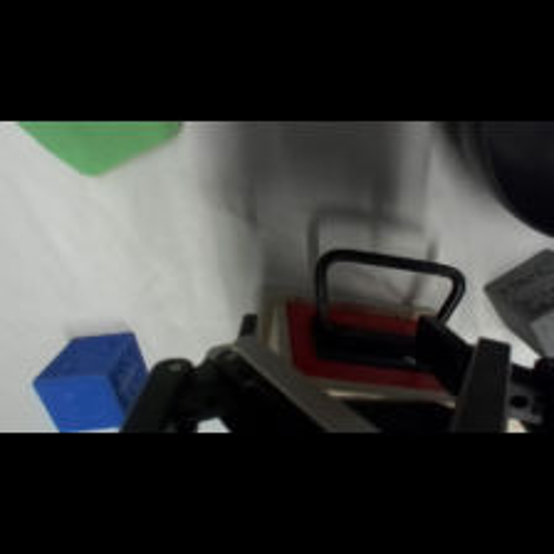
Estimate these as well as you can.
**Question:** depth of the black loop handle at (389, 285)
A: 129 mm
B: 513 mm
C: 258 mm
D: 65 mm
**Answer:** C

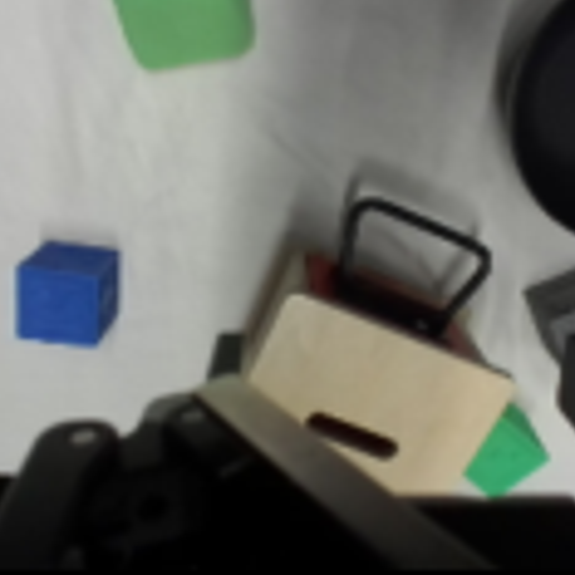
**Question:** depth of the box at (380, 405)
A: 381 mm
B: 226 mm
**Answer:** A

